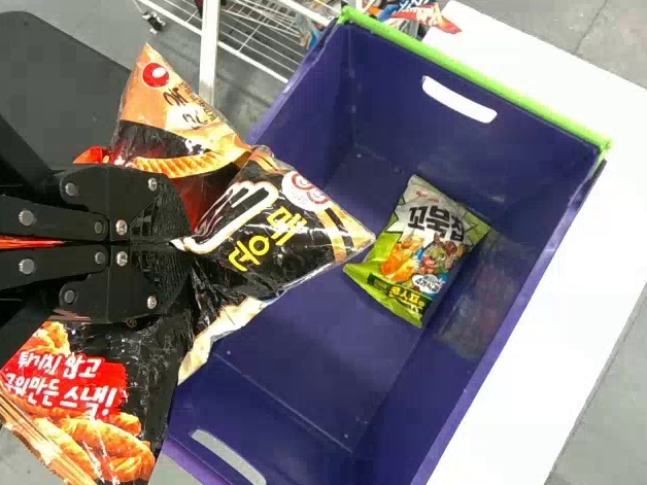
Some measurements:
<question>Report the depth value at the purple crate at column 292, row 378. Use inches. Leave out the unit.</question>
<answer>15.7</answer>
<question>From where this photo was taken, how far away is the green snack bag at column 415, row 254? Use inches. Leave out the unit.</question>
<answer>15.6</answer>
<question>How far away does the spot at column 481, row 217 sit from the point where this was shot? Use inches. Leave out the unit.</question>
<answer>16.0</answer>
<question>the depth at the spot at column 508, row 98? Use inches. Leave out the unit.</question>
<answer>10.4</answer>
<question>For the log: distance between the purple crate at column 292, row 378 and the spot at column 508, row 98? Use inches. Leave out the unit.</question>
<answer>12.1</answer>
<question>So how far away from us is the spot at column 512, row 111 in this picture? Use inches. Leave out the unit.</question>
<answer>10.6</answer>
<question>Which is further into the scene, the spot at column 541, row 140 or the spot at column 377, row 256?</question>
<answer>spot at column 377, row 256</answer>
